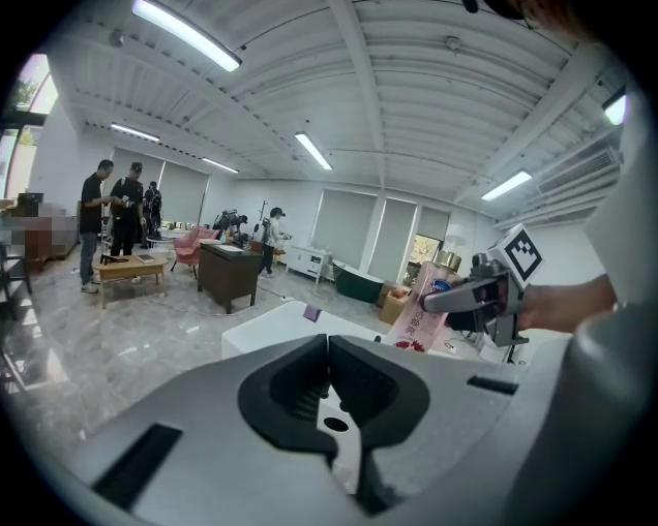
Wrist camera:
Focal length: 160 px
Estimate, in the real 3D scene, the distance from the bottle at (420, 315) to the bathtub at (357, 284). (in m) Round it. Leave out the unit. 3.4
Taking depth into account, what's the distance between the spot at pixel (267, 184) and the spot at pixel (371, 281)? (in m) Round it. Leave out the unit. 4.8
If I drew a straight line from the spot at pixel (196, 231) to the spot at pixel (437, 169), how long would it be? (in m) Round it. Leave out the unit. 5.0
Distance from camera: which is greater, the bathtub at (357, 284) or the bottle at (420, 315)? bathtub
i need the depth for the spot at pixel (196, 231)
(in m) Round it. Leave out the unit. 2.6
Please report the distance between the lens and the spot at pixel (428, 186). (in m) Round it. Leave out the unit. 3.2
